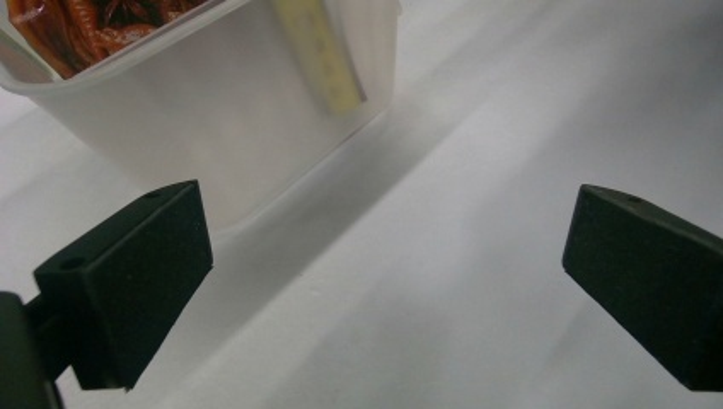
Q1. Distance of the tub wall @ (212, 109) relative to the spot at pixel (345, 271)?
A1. Estimated: 8.0 centimeters.

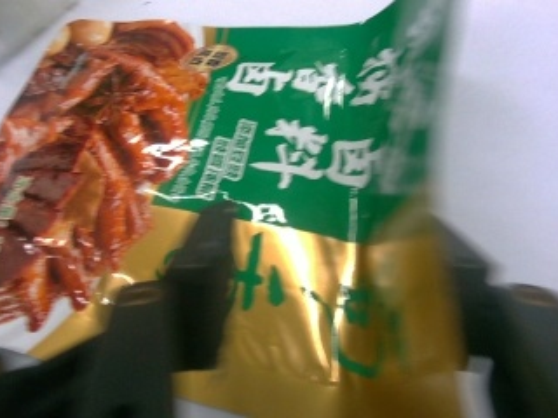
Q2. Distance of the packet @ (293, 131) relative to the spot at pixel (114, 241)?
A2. Estimated: 7.8 centimeters.

